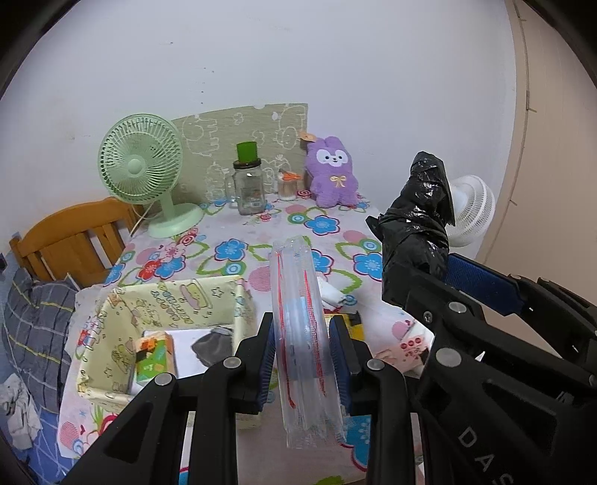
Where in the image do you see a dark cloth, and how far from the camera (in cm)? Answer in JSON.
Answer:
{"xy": [214, 344], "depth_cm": 24.0}

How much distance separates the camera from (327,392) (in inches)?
3.41

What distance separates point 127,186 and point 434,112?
3.240 ft

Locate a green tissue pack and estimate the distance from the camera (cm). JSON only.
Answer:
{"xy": [150, 358], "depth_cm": 22.8}

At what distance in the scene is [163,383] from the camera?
0.060m

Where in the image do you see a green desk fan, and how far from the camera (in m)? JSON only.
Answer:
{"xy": [139, 168], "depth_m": 0.361}

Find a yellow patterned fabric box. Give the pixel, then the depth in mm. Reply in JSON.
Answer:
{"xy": [123, 320], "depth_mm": 239}

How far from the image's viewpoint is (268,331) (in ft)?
0.321

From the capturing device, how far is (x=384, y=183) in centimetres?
76.8

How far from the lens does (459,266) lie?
109mm

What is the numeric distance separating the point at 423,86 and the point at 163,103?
846 millimetres

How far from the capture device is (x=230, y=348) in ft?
0.786

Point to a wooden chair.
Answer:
(71, 238)

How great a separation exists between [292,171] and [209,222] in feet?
0.994

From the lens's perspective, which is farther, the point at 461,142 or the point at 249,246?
the point at 461,142

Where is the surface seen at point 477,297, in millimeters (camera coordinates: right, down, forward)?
(97, 20, 97)

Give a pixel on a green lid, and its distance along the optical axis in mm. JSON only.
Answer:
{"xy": [247, 152], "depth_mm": 500}

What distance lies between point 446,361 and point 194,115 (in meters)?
0.722

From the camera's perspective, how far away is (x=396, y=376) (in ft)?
0.215

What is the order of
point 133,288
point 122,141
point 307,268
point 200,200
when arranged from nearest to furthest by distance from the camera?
point 307,268
point 133,288
point 122,141
point 200,200

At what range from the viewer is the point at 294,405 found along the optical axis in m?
0.084

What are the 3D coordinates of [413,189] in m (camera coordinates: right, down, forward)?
(0.069, -0.044, 0.124)

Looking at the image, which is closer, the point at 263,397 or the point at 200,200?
the point at 263,397
